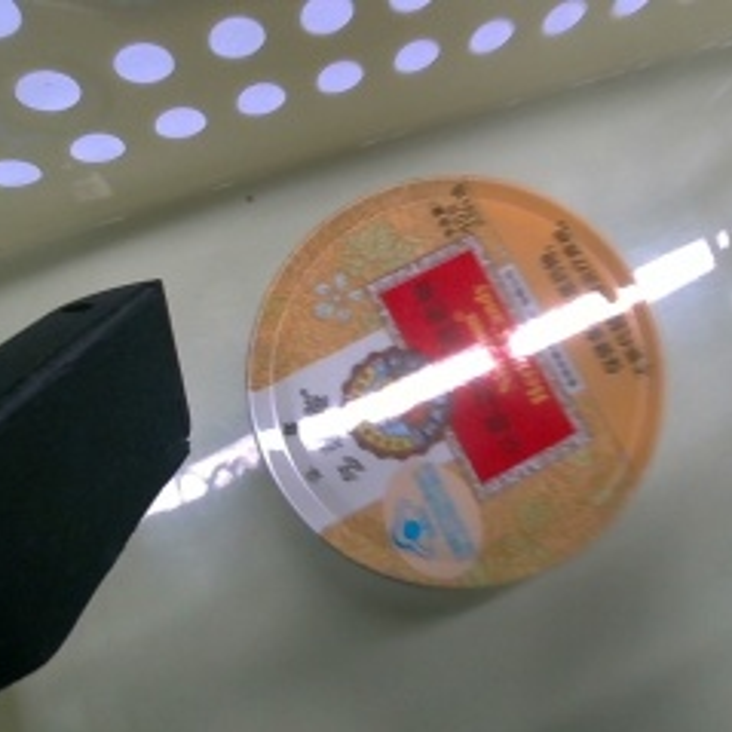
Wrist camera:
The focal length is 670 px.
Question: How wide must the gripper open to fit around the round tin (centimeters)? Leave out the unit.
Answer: 6.8

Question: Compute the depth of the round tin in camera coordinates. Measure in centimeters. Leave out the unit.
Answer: 11.1

